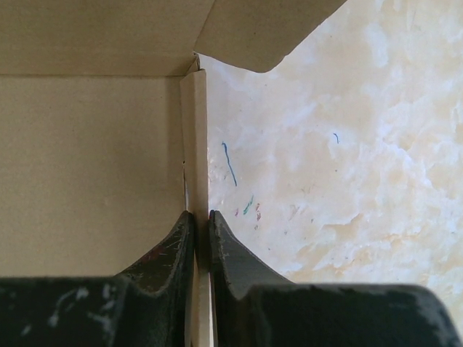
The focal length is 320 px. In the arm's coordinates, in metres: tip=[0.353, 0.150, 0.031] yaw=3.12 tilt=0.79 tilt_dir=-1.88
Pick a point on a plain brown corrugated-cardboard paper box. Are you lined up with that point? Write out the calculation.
Plain brown corrugated-cardboard paper box: pixel (56, 110)
Where the gripper would land if it went straight down: (196, 211)
Offset right in the image ≈ -0.063 m
Offset up in the image ≈ 0.050 m
Image right, in the arm's axes = (cos(yaw), sin(yaw)) = (cos(3.12), sin(3.12)) = (-1.000, 0.022)
Image up, in the arm's axes = (-sin(yaw), cos(yaw)) = (-0.022, -1.000)
Move = offset right * image right + offset up * image up = -0.063 * (-1.000, 0.022) + 0.050 * (-0.022, -1.000) = (0.062, -0.051) m
Goal = tip + move = (0.353, 0.150) + (0.062, -0.051) = (0.415, 0.099) m
Distance to move = sqrt(0.062^2 + (-0.051)^2) = 0.080 m
Lined up (within 0.02 m)? 0.080 >= 0.02, so no
